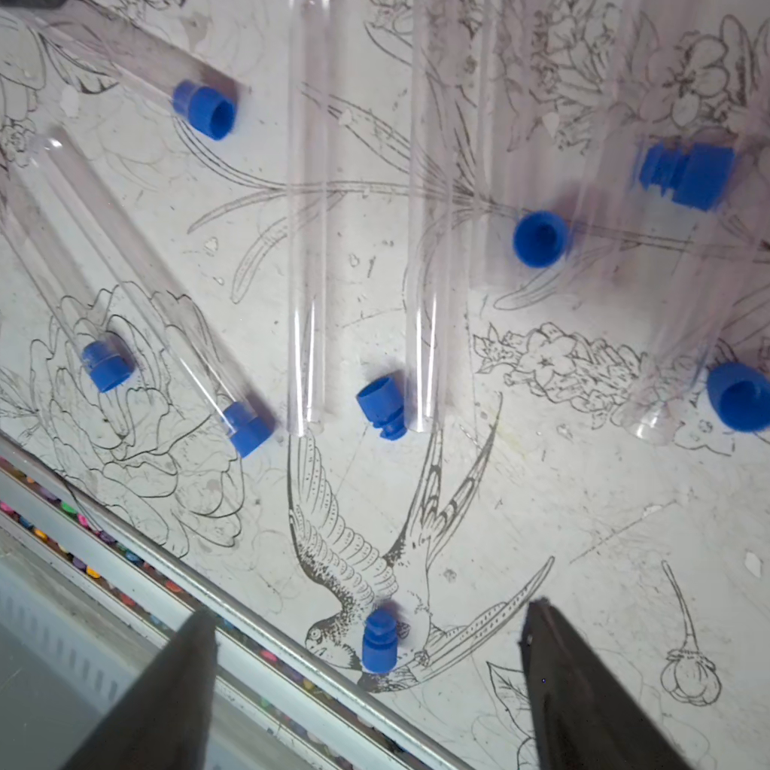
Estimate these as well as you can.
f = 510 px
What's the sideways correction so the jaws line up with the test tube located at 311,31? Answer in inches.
Best guess: 0.9in to the left.
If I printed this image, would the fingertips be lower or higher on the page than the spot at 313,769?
The fingertips are higher in the image.
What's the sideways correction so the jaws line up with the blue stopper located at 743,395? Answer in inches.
Best guess: 4.1in to the right.
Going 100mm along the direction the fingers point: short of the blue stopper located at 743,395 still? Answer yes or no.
No.
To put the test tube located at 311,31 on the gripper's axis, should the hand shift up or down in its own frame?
It's up.
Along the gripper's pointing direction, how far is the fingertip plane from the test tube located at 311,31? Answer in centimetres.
About 14.1cm along the axis.
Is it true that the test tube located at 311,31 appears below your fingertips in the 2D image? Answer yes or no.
No.
